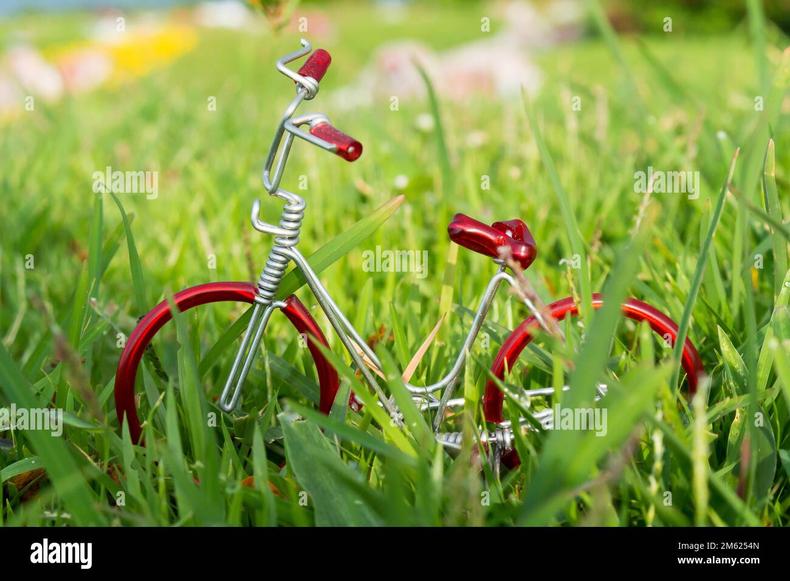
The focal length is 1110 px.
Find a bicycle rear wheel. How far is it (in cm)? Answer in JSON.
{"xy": [573, 310], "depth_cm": 23.9}
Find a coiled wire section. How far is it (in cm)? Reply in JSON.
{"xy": [278, 250], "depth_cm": 23.8}
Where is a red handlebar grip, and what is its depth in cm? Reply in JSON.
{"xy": [340, 141], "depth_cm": 22.0}
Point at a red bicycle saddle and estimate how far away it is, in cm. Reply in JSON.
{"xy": [494, 238], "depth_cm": 23.8}
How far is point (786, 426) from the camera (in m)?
0.233
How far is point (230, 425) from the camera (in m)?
0.249
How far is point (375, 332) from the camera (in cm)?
27.8
